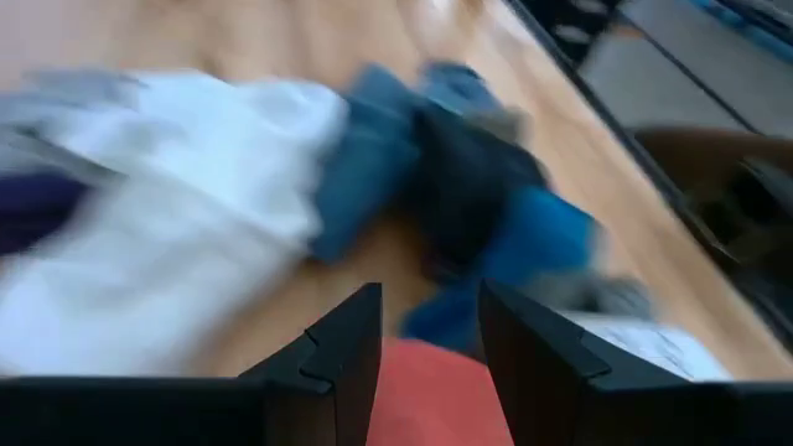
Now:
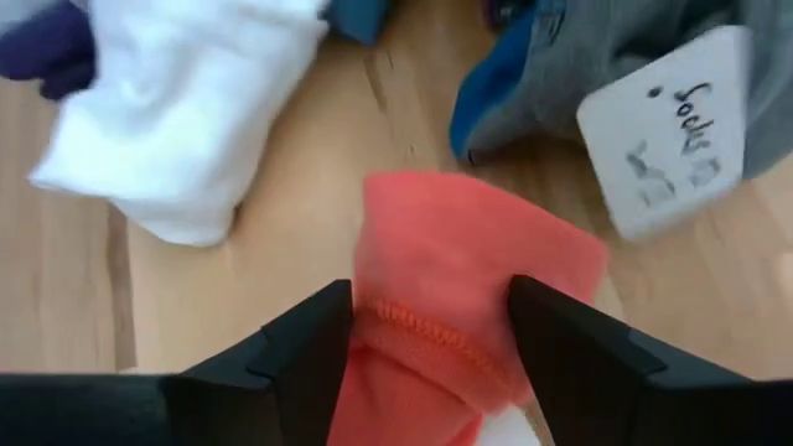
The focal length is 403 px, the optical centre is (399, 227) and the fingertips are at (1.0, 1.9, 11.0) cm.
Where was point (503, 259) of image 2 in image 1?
out of view
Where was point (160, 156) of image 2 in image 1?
[114, 340]
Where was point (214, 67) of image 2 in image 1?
[204, 264]
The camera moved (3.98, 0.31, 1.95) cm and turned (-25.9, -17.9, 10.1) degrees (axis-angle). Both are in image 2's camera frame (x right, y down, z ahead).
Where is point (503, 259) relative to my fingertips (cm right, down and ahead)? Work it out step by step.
Same point in image 1: out of view, so can't triangulate
Depth by eye ≈ 10.4 cm
Right of the camera = (x - centre x) · depth / focal length = (503 - 399) · 10.4 / 403 = 2.7 cm
Down from the camera = (y - centre y) · depth / focal length = (259 - 227) · 10.4 / 403 = 0.8 cm
Offset = (right, down, depth) - fingertips = (2.7, 0.8, 10.4) - (1.0, 1.9, 11.0) = (1.7, -1.1, -0.6) cm
If I closed now, would that point be between the fingertips? maybe
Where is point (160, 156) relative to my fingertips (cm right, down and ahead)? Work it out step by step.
Same point in image 1: (114, 340)
Lens distortion: small
Corrected for the turn = (114, 340) rotated by (25.9, 17.9, -10.1) degrees = (285, 181)
Shift in x = 285 - 160 = 125 px
Pixels from centre = 285 - 399 = -114 px
Depth = (focal length · move right - pixels from centre · move ahead) / shift = (403 · 3.98 - (-114) · 1.95) / 125 = (1603.94 - (-222.3)) / 125 = 1826.24 / 125 = 14.6 cm
Right of the camera = (x - centre x) · depth / focal length = (160 - 399) · 14.6 / 403 = -8.7 cm
Down from the camera = (y - centre y) · depth / focal length = (156 - 227) · 14.6 / 403 = -2.6 cm
Offset = (right, down, depth) - fingertips = (-8.7, -2.6, 14.6) - (1.0, 1.9, 11.0) = (-9.7, -4.5, 3.6) cm
If I closed now, would that point be between the fingertips? no
